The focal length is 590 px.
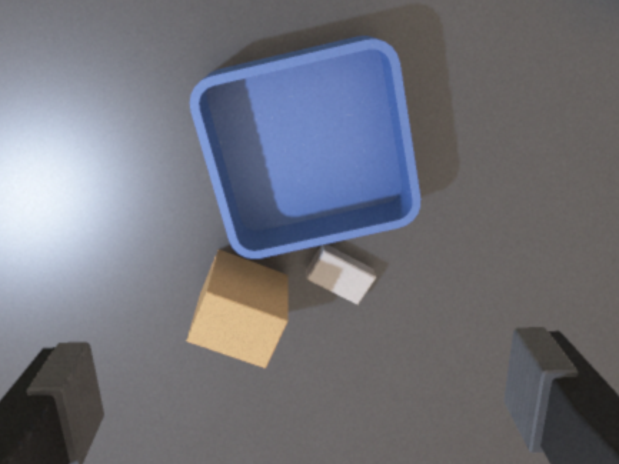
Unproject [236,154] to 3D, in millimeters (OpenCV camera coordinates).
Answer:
(-56, -59, 457)

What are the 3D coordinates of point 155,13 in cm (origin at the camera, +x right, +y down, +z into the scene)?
(-10.9, -15.4, 42.2)

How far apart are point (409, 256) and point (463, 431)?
196mm

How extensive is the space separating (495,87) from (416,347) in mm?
231

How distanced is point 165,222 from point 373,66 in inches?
7.98

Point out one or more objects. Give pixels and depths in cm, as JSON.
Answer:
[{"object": "box", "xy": [240, 310], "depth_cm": 42.0}, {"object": "tray", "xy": [309, 146], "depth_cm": 45.7}, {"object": "block", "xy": [340, 273], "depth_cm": 47.9}]

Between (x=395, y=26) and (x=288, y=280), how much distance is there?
0.710 feet

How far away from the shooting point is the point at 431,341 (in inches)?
20.76

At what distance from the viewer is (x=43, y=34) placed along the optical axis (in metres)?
0.424

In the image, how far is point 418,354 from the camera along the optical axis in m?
0.532

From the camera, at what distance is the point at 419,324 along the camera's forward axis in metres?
0.520

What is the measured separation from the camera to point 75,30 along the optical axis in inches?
16.70

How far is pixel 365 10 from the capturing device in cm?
42.7

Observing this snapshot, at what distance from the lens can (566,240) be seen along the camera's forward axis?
19.56 inches

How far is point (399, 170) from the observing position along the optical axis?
1.530 ft
